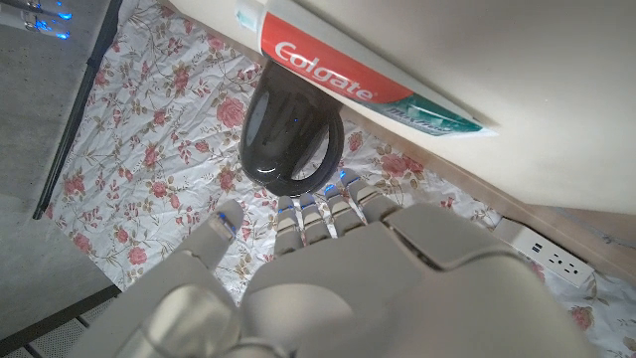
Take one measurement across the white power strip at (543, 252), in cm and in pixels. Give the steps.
Real size ≈ 5.0 cm
Endpoints: (537, 263), (551, 241)
Apparent size = √((551 − 537)² + (263 − 241)²) = 26 px
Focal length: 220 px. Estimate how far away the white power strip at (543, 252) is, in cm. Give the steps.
Depth = focal length × real size / apparent size = 220 × 5.0 / 26 = 42.3 cm
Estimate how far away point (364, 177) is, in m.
0.555
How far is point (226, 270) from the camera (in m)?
0.661
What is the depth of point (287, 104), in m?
0.371
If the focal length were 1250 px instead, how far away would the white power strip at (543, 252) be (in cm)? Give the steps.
Depth = focal length × real size / apparent size = 1250 × 5.0 / 26 = 240.4 cm
